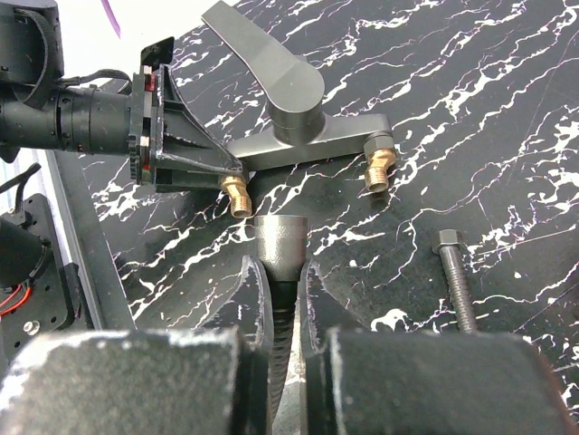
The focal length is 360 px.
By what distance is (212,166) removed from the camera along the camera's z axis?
1.089ft

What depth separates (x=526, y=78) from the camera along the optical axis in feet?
1.171

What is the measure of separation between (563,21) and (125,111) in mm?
463

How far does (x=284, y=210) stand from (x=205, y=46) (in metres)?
0.330

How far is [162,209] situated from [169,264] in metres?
0.070

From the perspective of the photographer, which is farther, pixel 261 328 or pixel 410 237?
pixel 410 237

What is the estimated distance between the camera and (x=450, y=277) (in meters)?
0.268

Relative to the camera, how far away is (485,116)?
346 millimetres

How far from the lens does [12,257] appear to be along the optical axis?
345mm

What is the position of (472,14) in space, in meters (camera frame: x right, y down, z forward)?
(0.216, -0.248, 0.422)

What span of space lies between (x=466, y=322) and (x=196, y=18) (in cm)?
58.2

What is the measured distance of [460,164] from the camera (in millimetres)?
327

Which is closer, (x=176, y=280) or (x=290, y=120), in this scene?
(x=290, y=120)

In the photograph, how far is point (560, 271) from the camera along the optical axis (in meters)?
0.263

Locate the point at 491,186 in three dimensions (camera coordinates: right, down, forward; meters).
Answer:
(0.175, -0.031, 0.309)

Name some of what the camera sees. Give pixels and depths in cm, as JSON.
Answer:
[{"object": "long threaded bolt", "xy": [457, 282], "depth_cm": 26.4}, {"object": "lever handle", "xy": [272, 63], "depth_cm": 29.9}]

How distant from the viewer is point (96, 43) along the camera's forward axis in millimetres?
531

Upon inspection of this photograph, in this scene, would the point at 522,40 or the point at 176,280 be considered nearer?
the point at 176,280
